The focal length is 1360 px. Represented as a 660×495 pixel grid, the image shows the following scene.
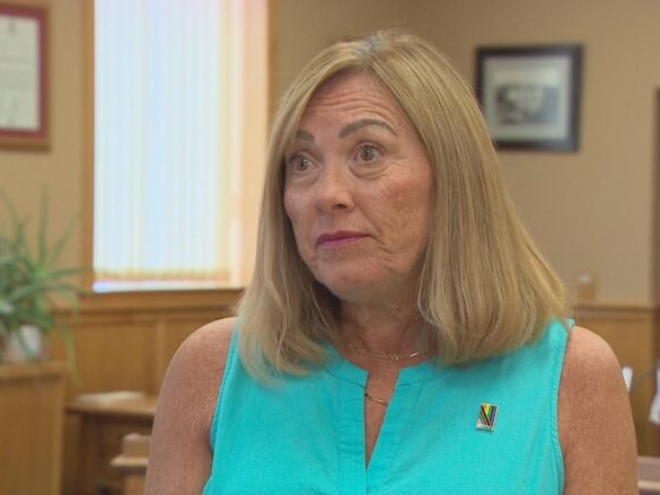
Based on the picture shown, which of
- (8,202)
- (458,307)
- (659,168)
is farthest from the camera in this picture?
(659,168)

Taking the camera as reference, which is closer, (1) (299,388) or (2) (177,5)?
(1) (299,388)

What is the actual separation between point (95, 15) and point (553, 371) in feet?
17.4

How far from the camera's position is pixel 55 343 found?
6.28 m

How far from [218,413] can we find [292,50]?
604 cm

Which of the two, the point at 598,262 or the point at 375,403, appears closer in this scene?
the point at 375,403

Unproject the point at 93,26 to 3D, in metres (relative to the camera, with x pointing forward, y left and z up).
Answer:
(6.41, 1.12, 1.05)

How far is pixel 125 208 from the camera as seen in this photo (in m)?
6.68

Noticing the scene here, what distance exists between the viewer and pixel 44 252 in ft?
19.9

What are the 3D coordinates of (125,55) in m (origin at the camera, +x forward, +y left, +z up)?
(6.61, 1.00, 0.94)

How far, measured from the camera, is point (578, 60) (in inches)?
304

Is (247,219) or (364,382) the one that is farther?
(247,219)

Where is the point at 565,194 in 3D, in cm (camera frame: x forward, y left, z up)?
(786, -137, 31)

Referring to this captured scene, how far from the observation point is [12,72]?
20.0 ft

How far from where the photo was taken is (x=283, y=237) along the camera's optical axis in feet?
5.17

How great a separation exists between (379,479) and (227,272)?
5754 mm

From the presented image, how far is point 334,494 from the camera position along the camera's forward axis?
1.42m

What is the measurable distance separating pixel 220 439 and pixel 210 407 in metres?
0.05

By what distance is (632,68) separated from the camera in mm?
7596

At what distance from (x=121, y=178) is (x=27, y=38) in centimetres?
87

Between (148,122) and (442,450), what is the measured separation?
548 cm

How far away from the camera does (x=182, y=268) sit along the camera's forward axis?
6939mm

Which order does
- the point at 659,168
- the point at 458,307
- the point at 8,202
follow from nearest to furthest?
the point at 458,307, the point at 8,202, the point at 659,168
